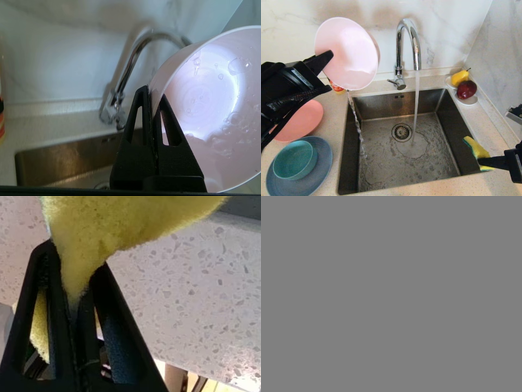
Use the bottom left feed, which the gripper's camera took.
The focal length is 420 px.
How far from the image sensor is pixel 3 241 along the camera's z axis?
0.309m

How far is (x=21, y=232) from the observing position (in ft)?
0.995

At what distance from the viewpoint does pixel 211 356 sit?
11.62 inches

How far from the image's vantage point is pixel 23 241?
305 mm

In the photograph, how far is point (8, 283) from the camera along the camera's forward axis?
1.045 feet

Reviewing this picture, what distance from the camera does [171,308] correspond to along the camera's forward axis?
0.957 ft

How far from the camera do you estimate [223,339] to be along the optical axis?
0.950 feet

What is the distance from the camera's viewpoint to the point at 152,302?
29.4 cm

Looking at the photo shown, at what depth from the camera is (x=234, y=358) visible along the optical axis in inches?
11.47
